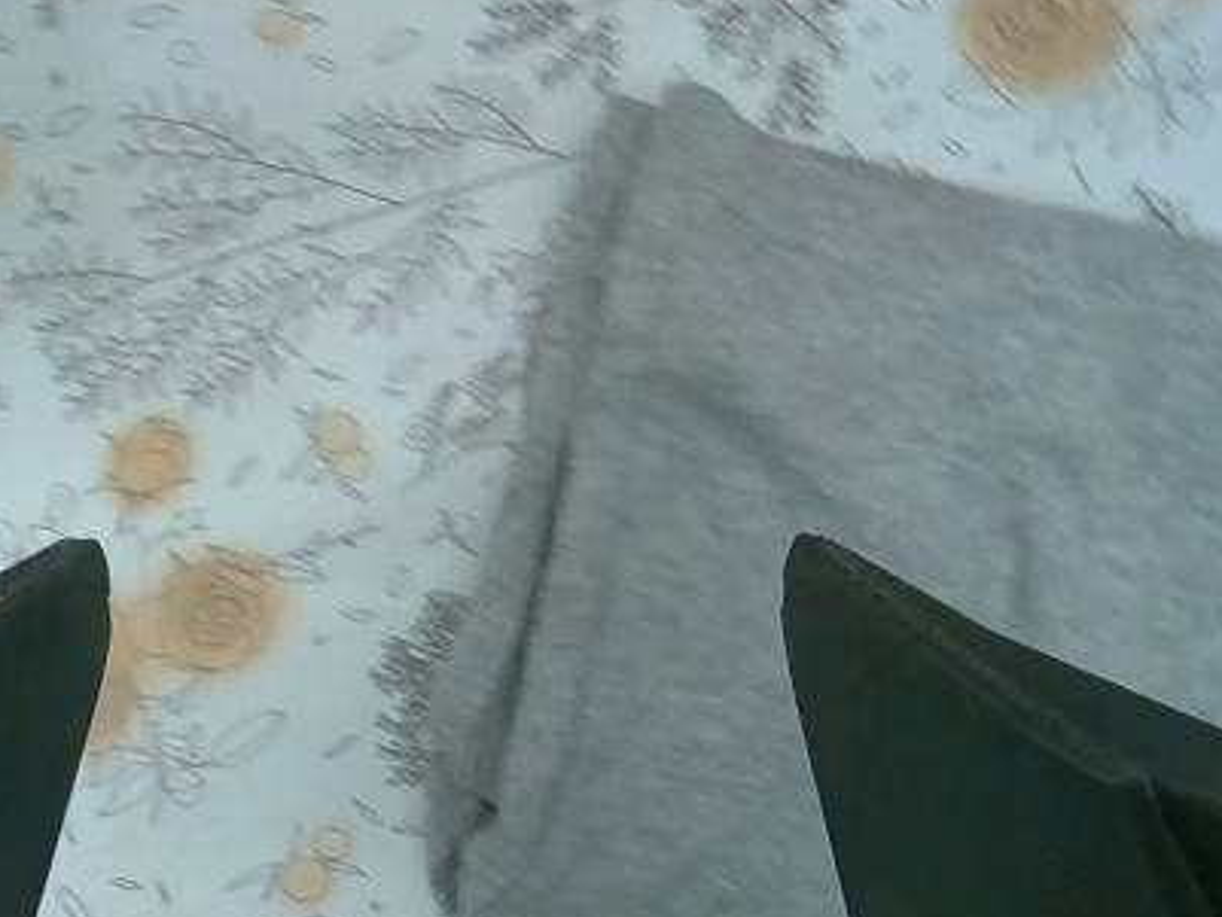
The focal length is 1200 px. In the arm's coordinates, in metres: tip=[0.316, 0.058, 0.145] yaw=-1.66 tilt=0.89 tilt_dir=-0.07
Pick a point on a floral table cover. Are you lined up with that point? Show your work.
Floral table cover: at (220, 44)
Going straight down, the gripper lands at: (467, 505)
Error right in the picture ≈ -0.059 m
Error up in the picture ≈ 0.108 m
Picture right, in the arm's axes = (cos(yaw), sin(yaw)) = (cos(-1.66), sin(-1.66)) = (-0.089, -0.996)
Picture up, in the arm's axes = (-sin(yaw), cos(yaw)) = (0.996, -0.089)
Move = error right × picture right + error up × picture up = -0.059 × (-0.089, -0.996) + 0.108 × (0.996, -0.089) = (0.113, 0.049) m
Target = tip + move = (0.316, 0.058) + (0.113, 0.049) = (0.429, 0.107) m
Distance to move = √(0.113² + 0.049²) = 0.123 m
Lined up (within 0.02 m)? 0.123 ≥ 0.02, so no
